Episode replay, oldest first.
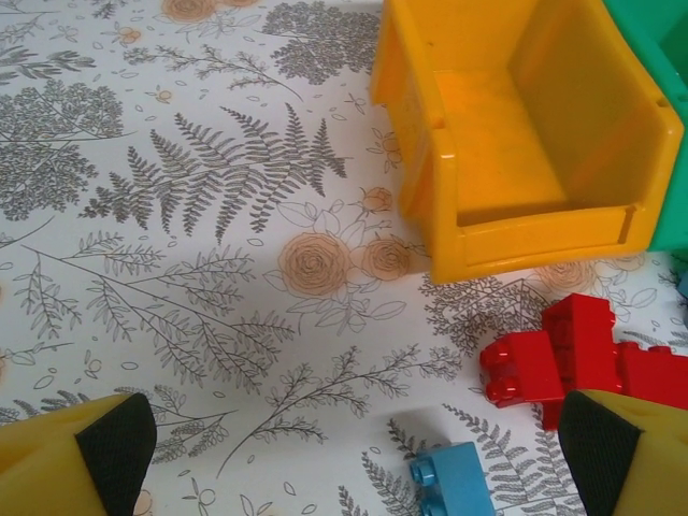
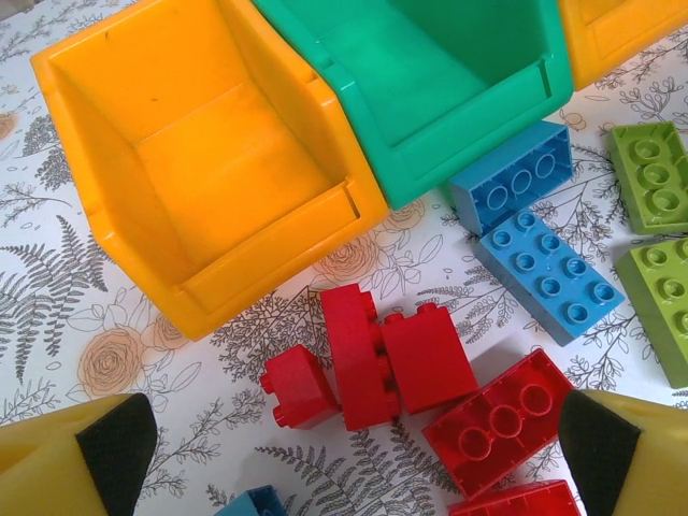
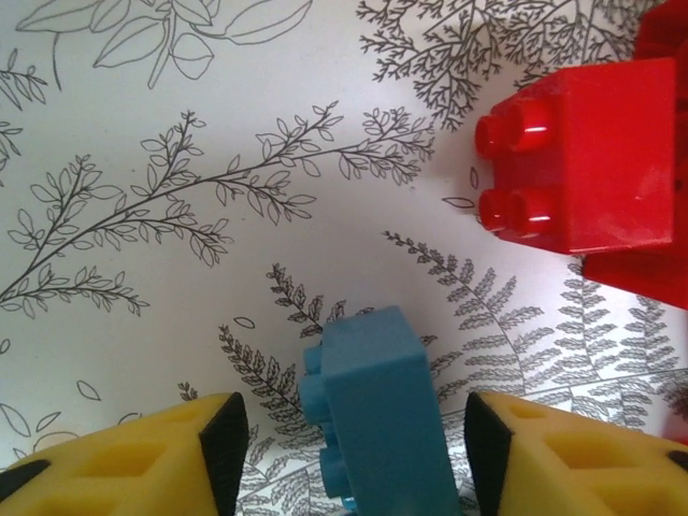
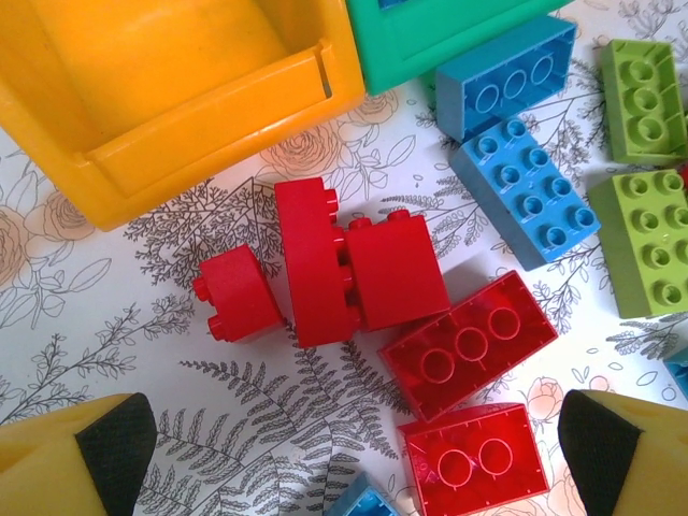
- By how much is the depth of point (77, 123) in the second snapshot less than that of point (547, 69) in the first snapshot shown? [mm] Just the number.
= 54
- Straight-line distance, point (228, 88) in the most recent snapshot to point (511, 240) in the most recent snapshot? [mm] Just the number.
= 136
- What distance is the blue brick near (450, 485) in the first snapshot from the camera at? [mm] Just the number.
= 166
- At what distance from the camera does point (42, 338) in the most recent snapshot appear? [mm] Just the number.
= 173
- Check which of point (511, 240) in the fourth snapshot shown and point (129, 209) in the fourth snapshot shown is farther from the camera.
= point (511, 240) in the fourth snapshot shown
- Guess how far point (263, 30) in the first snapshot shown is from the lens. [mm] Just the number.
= 314
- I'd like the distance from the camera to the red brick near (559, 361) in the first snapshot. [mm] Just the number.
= 205
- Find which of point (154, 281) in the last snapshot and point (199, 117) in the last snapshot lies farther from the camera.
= point (154, 281) in the last snapshot
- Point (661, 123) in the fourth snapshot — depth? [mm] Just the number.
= 206
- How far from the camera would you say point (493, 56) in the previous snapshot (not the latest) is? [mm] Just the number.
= 97
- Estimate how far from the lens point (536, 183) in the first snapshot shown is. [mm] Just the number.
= 268
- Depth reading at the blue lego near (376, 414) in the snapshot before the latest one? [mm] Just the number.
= 73
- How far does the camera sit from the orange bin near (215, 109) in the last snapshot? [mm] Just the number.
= 155
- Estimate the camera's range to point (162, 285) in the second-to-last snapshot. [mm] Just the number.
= 101
